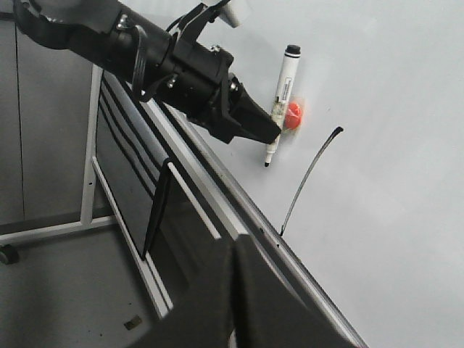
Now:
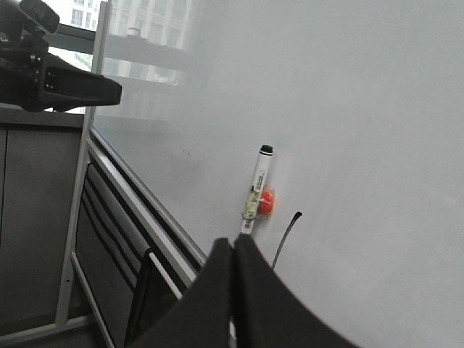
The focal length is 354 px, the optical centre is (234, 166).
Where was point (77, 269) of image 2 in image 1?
[99, 173]
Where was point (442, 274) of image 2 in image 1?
out of view
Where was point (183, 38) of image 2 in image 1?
out of view
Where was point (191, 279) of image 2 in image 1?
[211, 192]
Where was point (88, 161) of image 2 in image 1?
hidden
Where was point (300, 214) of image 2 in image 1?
[341, 129]
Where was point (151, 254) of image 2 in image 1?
[169, 163]
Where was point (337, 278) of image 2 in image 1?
[375, 204]
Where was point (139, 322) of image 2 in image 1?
[158, 227]
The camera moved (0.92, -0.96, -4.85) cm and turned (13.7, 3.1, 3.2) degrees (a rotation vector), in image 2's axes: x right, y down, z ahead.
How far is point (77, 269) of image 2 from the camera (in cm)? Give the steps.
Match in image 1: (99, 173)
Lens distortion: small
With the camera's turn undone = (99, 173) rotated by (-13.7, -3.1, -3.2) degrees = (74, 270)
Parallax in x = 74 - 77 = -3 px, too small to triangulate
Estimated depth ≈ 100.0 cm
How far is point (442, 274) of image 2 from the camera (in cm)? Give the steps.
Match in image 1: out of view, so can't triangulate
Estimated depth ≈ 27.5 cm
